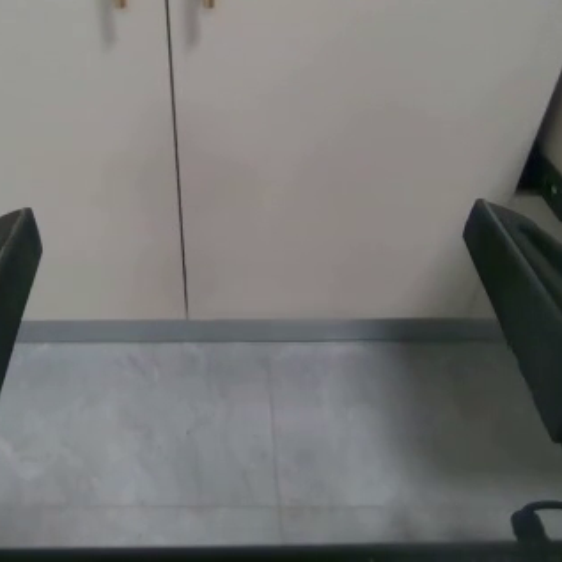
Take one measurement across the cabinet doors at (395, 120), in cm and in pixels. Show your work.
Physical size ≈ 40.9 cm
Edge pixels: (174, 120), (536, 120)
Apparent size = 536 - 174 = 362 px
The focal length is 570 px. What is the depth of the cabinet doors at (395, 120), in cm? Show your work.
Distance from the camera = focal length * physical size / apparent size = 570 * 40.9 / 362 = 64.4 cm
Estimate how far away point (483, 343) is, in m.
0.954
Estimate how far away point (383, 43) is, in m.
0.584
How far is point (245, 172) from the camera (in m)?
0.690
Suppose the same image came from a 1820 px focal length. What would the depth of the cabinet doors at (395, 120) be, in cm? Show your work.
Distance from the camera = focal length * physical size / apparent size = 1820 * 40.9 / 362 = 205.6 cm
